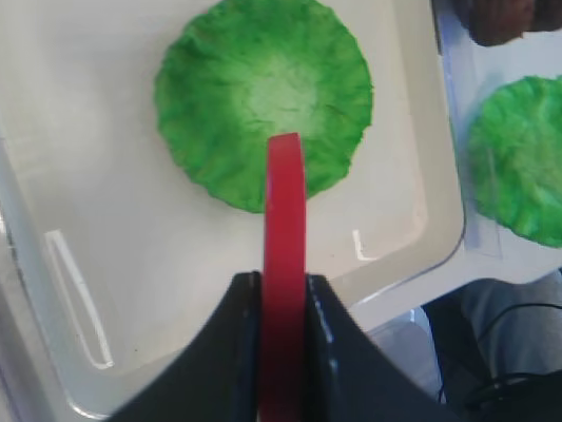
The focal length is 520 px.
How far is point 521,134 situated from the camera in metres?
0.34

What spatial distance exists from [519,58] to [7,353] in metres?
0.37

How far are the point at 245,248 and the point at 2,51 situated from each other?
158 mm

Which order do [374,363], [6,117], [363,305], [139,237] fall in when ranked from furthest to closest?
[363,305]
[139,237]
[6,117]
[374,363]

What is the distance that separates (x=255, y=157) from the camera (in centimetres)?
27.3

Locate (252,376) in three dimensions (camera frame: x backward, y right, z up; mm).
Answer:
(-92, -5, -28)

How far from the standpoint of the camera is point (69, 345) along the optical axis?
269mm

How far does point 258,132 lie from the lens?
0.27 meters

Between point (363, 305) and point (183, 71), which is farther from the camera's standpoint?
point (363, 305)

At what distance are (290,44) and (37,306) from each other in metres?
0.18

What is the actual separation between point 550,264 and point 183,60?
1.105 ft

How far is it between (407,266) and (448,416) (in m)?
0.29

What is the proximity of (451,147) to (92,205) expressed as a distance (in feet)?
0.71

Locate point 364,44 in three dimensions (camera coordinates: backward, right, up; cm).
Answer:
(-31.4, 5.2, 10.3)

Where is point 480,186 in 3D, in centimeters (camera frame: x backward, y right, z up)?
(-35.8, 13.7, 1.7)

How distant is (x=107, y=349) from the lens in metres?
0.28

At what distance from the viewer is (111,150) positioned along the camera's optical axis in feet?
0.86

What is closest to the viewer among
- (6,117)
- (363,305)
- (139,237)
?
(6,117)

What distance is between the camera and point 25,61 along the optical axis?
0.24m

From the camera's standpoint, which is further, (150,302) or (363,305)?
(363,305)

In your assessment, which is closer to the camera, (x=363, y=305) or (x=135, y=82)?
(x=135, y=82)

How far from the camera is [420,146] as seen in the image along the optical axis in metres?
0.34

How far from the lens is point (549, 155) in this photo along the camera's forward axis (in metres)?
0.33
